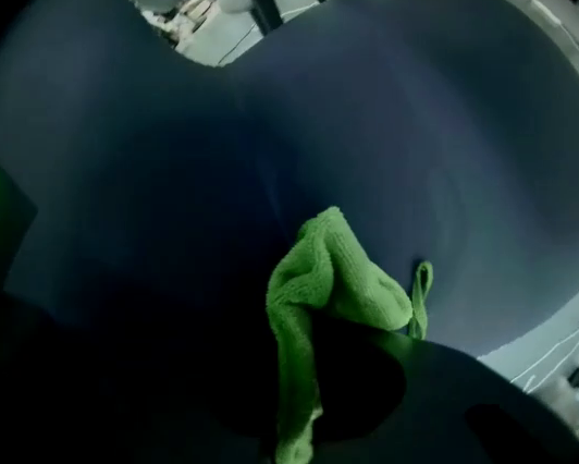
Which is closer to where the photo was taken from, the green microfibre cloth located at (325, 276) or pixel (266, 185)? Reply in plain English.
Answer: The green microfibre cloth located at (325, 276), by the look of it.
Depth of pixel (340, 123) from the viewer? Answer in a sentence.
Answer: It's about 99 millimeters away.
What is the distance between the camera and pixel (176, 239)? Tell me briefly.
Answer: 132 millimeters, roughly.
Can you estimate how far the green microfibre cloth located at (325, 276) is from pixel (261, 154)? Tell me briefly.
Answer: 101 millimeters or so.
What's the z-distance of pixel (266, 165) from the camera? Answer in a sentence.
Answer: It's about 121 millimeters away.
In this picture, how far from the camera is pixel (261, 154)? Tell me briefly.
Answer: Looks like 121 millimeters.
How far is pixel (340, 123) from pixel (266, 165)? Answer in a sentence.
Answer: I'd say 62 millimeters.
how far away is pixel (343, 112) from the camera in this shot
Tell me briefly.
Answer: Estimated at 98 millimeters.
